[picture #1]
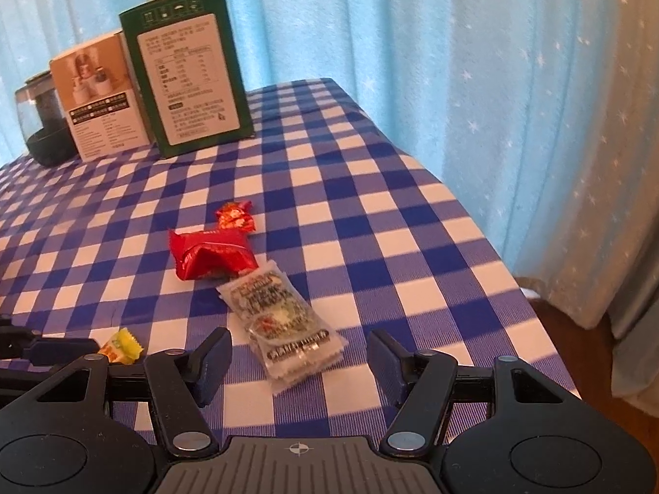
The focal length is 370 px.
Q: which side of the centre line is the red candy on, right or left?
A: Left
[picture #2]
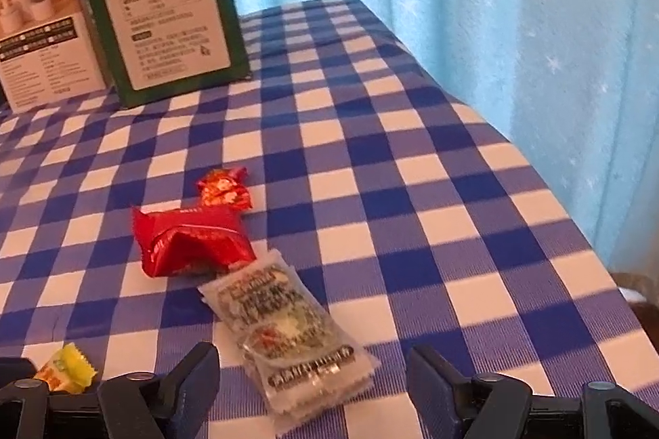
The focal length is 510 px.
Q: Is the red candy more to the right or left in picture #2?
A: Left
